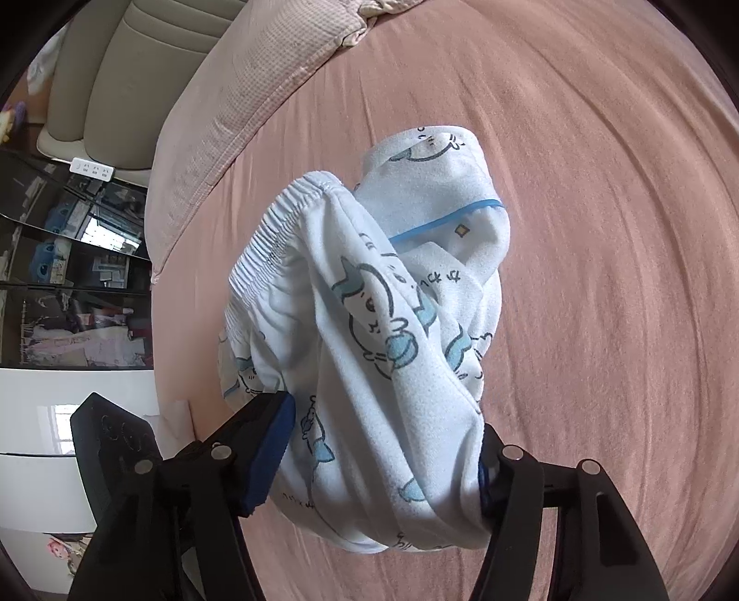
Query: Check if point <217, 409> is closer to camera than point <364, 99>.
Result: No
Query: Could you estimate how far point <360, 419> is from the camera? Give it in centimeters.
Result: 8.2 cm
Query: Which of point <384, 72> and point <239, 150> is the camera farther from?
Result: Point <239, 150>
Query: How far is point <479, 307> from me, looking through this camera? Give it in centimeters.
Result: 9.0 cm
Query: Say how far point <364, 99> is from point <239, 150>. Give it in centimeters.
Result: 18.6 cm
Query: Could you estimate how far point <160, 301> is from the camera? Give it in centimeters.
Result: 47.4 cm
